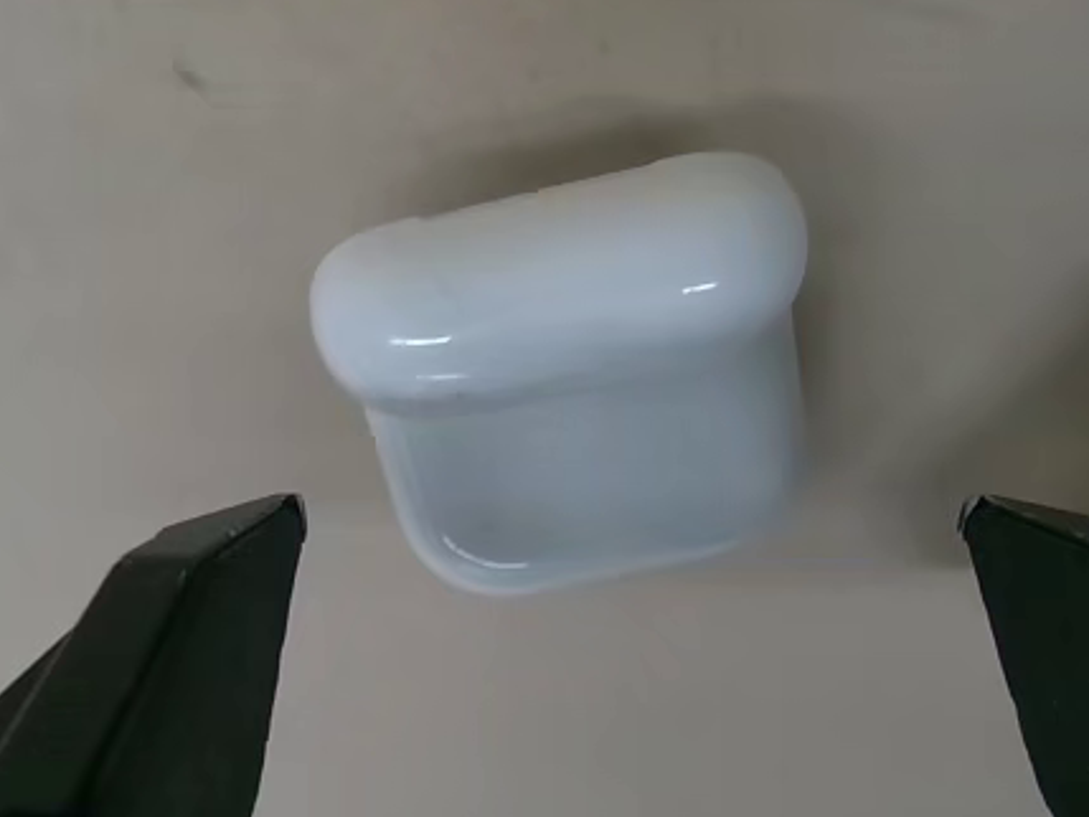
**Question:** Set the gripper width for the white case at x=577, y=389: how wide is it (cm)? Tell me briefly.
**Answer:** 4.4 cm wide.

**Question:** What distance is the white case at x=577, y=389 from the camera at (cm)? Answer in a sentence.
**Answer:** It's 9.7 cm away.

